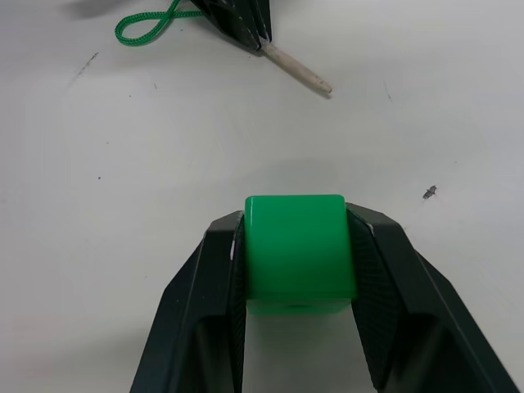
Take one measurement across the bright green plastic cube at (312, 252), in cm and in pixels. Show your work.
True span ≈ 2.6 cm
Edges: (247, 256), (351, 251)
Apparent span = √((351 − 247)² + (256 − 251)²) = 104 px
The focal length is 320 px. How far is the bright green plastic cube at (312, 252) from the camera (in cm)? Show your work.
Distance = focal length × true span / apparent span = 320 × 2.6 / 104 = 8.0 cm
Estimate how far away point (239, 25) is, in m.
0.144
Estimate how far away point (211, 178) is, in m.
0.123
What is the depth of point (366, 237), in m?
0.072
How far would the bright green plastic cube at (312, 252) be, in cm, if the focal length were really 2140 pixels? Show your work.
Distance = focal length × true span / apparent span = 2140 × 2.6 / 104 = 53.5 cm
